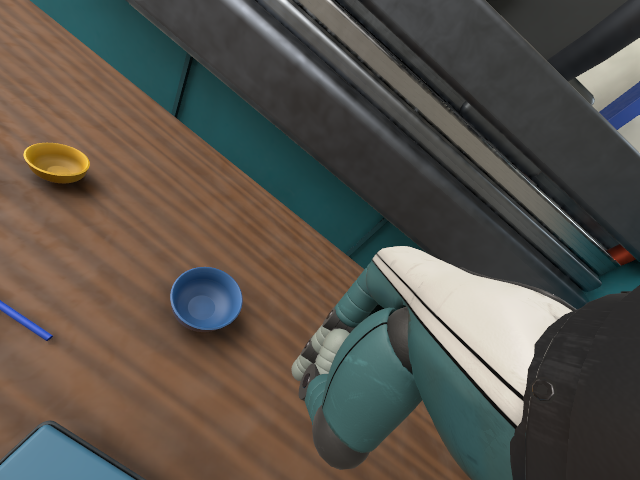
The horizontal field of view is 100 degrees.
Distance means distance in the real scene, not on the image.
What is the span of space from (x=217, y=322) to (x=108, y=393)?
140mm

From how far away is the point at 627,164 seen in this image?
0.677 metres

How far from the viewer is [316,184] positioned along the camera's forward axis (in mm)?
1041

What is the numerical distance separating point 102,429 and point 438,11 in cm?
97.1

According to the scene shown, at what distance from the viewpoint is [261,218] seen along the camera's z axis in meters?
0.617

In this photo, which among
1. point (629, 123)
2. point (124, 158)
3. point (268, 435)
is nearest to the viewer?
point (268, 435)

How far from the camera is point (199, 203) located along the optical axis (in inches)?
21.30

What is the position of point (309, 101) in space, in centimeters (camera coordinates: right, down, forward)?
(-3.1, -41.1, 79.8)

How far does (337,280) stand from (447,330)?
1.886ft

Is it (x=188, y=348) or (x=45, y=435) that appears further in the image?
(x=188, y=348)

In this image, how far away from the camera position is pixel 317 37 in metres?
0.794

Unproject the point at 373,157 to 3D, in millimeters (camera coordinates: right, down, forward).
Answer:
(164, -253, 824)

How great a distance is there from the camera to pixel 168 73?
3.269 ft

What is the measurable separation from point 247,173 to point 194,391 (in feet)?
2.988

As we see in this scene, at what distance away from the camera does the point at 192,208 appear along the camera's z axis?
20.61 inches

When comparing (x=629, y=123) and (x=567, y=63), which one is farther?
(x=629, y=123)

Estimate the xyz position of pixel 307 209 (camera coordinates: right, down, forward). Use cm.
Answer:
(-5.2, -12.6, 111.3)

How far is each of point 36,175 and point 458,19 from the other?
89.4cm

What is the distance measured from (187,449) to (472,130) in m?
1.018

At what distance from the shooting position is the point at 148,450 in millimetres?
291

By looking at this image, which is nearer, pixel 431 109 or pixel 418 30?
pixel 418 30

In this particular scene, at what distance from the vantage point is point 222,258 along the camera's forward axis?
493 mm

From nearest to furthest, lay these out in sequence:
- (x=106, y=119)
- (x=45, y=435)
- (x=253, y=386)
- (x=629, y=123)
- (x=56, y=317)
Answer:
(x=45, y=435), (x=56, y=317), (x=253, y=386), (x=106, y=119), (x=629, y=123)
